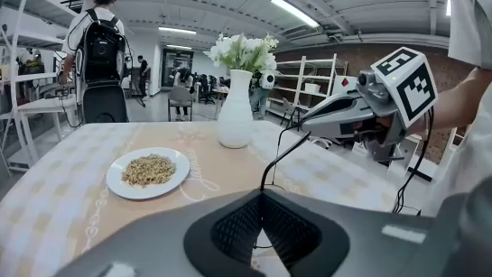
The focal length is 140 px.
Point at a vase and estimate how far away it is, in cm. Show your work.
Location: (235, 117)
Opposite edges: (235, 69), (235, 147)
Apparent size = 147 - 69 = 78 px
Physical size ≈ 19.8 cm
Distance from the camera = focal length · physical size / apparent size = 140 · 19.8 / 78 = 35.5 cm
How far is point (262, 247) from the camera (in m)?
0.13
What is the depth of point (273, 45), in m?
0.33
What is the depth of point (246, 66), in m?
0.33
